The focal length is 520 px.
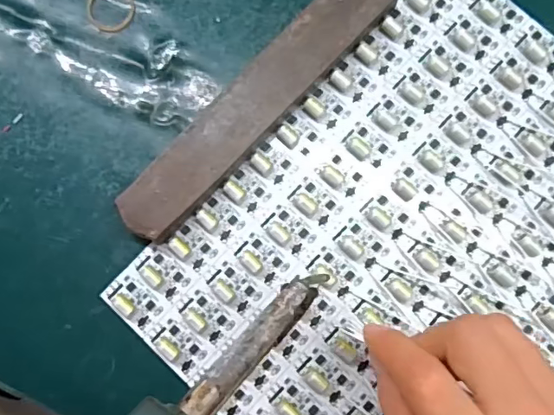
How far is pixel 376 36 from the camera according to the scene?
0.316 meters

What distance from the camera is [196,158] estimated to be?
0.287 meters

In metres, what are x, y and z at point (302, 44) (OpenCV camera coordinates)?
(0.014, -0.091, 0.296)

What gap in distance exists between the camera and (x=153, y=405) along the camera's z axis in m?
0.184

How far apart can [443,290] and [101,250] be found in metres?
0.194

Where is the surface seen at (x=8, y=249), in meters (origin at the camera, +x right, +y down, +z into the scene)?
(-0.158, 0.025, 0.295)

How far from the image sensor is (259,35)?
316mm

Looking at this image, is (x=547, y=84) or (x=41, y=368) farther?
(x=547, y=84)

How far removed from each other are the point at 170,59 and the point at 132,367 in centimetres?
18.2

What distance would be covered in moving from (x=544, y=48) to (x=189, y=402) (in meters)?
0.280

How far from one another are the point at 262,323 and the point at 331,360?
83 mm

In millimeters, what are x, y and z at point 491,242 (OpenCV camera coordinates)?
(118, 20, 298)

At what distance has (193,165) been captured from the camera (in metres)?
0.287

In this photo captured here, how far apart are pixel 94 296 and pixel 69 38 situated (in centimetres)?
15.8

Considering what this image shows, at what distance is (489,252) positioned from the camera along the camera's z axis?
29.8 centimetres

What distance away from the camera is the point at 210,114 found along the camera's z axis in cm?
29.3

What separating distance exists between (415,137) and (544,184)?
0.077 metres

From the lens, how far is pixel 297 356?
28.8 centimetres

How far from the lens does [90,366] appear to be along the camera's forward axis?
0.940 feet

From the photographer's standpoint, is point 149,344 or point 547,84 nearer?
point 149,344
